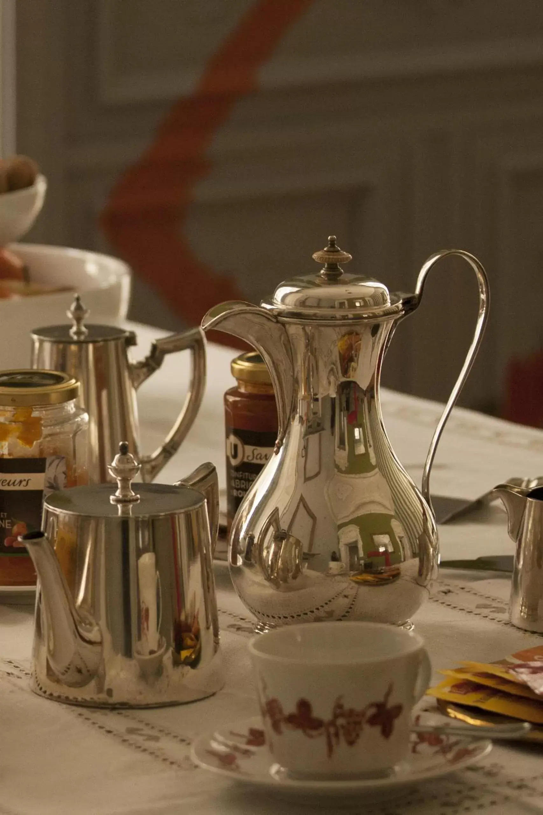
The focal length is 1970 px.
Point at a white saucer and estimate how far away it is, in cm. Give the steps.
Location: (267, 774)
Edge pixels: (194, 760), (479, 760)
Apparent size = 479 − 194 = 285 px
True size ≈ 14.5 cm
Distance from the camera = focal length × true size / apparent size = 1970 × 14.5 / 285 = 100.2 cm
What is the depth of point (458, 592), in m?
1.32
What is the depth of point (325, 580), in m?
1.15
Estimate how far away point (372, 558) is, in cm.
115.4
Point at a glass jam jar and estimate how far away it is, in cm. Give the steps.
Location: (247, 428)
Edge pixels: (228, 532), (256, 351)
Apparent size = √((256 − 228)² + (532 − 351)²) = 183 px
True size ≈ 12.6 cm
Distance from the camera = focal length × true size / apparent size = 1970 × 12.6 / 183 = 135.6 cm
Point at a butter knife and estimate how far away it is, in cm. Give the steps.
Location: (483, 563)
Edge pixels: (440, 564), (512, 563)
Apparent size = √((512 − 440)² + (564 − 563)²) = 72 px
True size ≈ 5.1 cm
Distance from the camera = focal length × true size / apparent size = 1970 × 5.1 / 72 = 139.5 cm
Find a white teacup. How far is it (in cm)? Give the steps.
Location: (339, 695)
Edge pixels: (260, 706), (426, 684)
Apparent size = √((426 − 260)² + (706 − 684)²) = 167 px
True size ≈ 8.3 cm
Distance from the camera = focal length × true size / apparent size = 1970 × 8.3 / 167 = 97.9 cm
